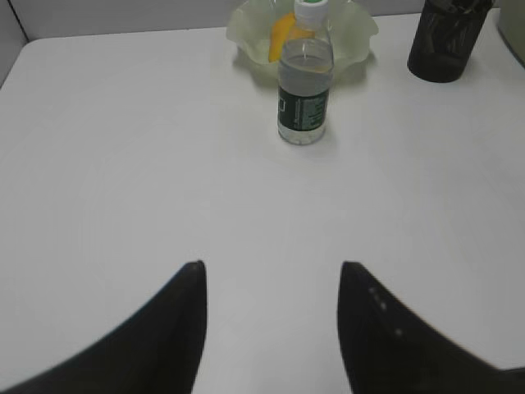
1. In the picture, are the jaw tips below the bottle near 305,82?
yes
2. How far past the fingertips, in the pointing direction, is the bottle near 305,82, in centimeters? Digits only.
33.4
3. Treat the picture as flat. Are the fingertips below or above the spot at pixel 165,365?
above
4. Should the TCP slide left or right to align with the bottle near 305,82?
right
